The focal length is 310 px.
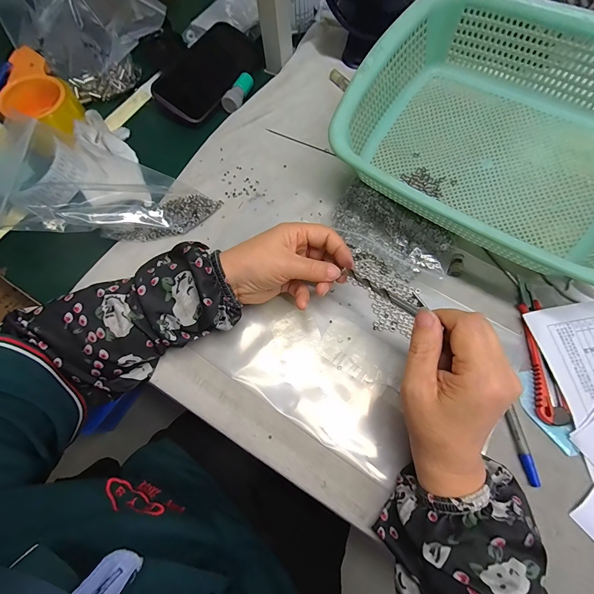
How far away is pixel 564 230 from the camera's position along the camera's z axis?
309 millimetres

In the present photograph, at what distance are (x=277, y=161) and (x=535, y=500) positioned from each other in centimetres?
42.6

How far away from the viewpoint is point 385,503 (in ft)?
0.823

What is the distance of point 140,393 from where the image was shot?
0.999m

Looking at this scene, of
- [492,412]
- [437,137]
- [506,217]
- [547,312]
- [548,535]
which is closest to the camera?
[492,412]

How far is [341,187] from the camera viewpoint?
0.370 metres

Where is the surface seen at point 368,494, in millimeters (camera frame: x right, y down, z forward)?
(60, 164, 256)

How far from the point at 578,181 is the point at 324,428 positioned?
354 mm

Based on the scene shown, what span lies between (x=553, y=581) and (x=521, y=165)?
372 mm

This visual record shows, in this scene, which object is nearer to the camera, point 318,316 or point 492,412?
point 492,412

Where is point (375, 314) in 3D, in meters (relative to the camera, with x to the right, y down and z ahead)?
(0.080, 0.018, 0.316)

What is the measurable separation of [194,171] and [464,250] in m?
0.336

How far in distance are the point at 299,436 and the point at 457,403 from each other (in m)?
0.142

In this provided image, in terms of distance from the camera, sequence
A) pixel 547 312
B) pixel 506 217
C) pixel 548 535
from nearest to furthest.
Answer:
pixel 548 535 < pixel 547 312 < pixel 506 217

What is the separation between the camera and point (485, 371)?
181 millimetres

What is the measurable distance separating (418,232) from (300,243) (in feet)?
0.475

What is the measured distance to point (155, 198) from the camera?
0.382 meters

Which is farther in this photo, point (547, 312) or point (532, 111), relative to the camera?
point (532, 111)

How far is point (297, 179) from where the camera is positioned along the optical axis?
0.383 m

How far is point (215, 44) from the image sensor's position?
447mm

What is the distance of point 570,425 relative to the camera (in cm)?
26.3

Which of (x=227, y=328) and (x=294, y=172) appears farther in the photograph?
(x=294, y=172)

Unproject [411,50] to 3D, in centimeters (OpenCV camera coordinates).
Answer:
(12.5, -26.7, 33.4)
